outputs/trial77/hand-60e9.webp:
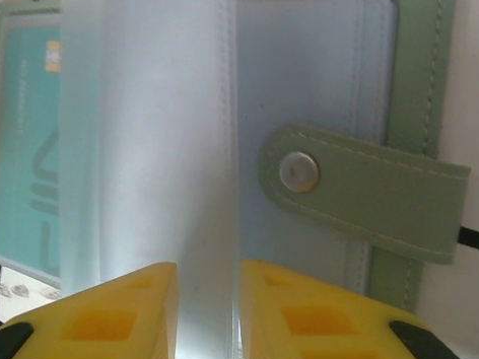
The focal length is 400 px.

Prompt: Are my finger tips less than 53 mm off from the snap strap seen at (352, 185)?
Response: Yes.

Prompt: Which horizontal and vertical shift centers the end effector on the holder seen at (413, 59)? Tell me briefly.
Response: That's 48 mm to the right and 46 mm up.

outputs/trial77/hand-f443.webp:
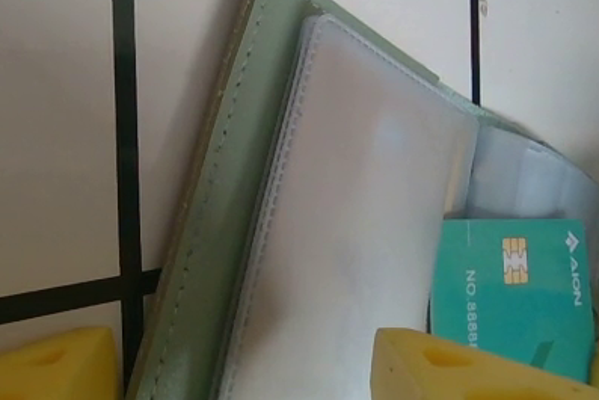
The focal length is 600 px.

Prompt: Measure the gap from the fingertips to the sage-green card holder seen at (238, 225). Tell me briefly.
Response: It measures 22 mm.

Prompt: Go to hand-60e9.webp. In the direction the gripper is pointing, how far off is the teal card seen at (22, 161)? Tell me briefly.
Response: About 58 mm, forward only.

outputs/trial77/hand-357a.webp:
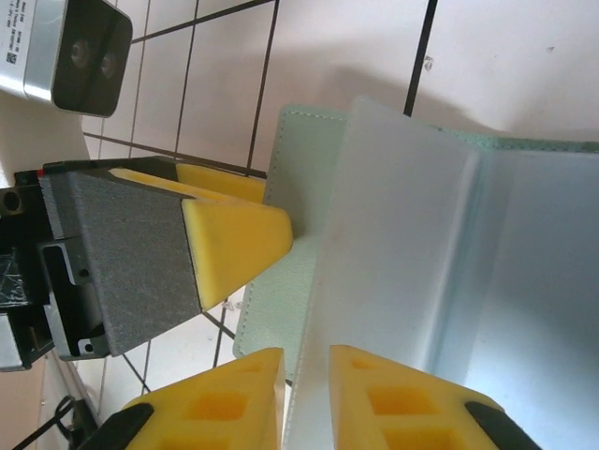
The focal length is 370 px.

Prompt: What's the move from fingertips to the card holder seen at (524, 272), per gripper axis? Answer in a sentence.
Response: The card holder seen at (524, 272) is 69 mm to the right, 9 mm up and 29 mm forward.

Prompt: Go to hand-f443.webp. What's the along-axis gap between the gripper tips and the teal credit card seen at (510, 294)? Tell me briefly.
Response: Around 40 mm to go.

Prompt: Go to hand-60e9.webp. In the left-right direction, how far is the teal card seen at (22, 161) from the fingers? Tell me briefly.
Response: That's 67 mm to the left.

